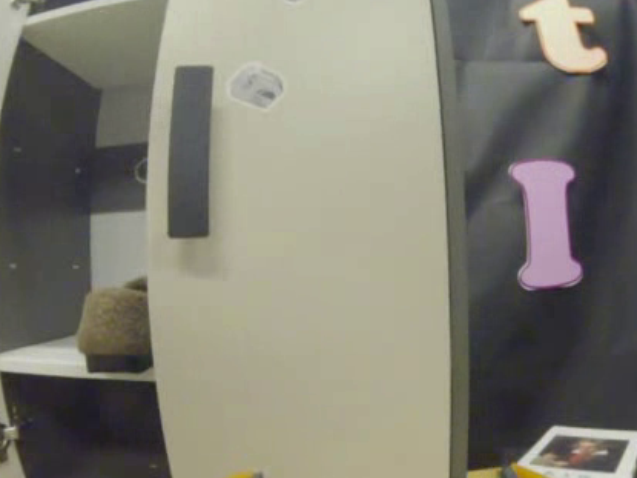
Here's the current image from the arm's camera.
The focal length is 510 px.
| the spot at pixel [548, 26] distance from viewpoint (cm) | 100.6 |
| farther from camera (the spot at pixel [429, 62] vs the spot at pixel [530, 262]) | spot at pixel [530, 262] |
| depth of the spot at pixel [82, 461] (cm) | 53.7 |
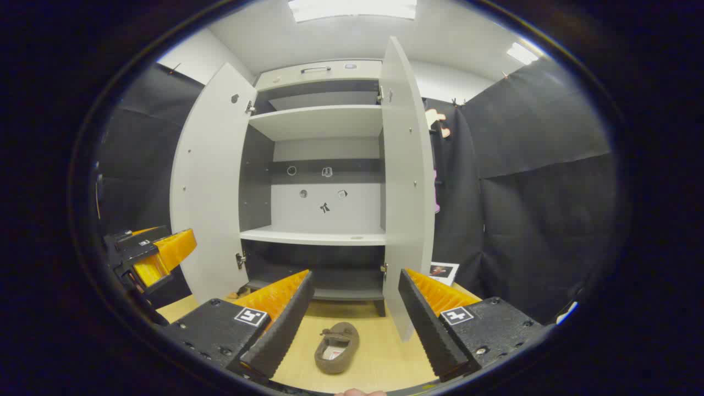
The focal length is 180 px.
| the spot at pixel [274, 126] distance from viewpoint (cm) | 58.9 |
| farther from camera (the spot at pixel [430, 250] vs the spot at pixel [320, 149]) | spot at pixel [320, 149] |
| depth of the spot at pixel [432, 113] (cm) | 102.5 |
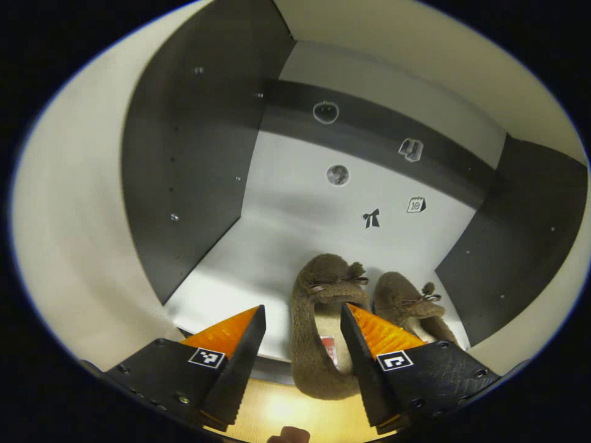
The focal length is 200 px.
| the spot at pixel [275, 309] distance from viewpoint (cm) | 23.0 |
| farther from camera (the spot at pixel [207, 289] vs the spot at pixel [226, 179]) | spot at pixel [226, 179] |
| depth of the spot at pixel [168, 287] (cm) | 19.1 |
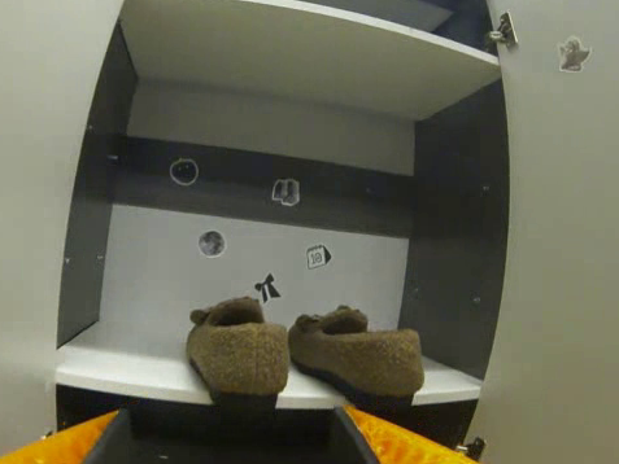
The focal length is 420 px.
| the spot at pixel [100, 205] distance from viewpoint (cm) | 49.6 |
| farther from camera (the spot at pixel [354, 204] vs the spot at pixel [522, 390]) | spot at pixel [354, 204] |
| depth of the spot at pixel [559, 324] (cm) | 32.8 |
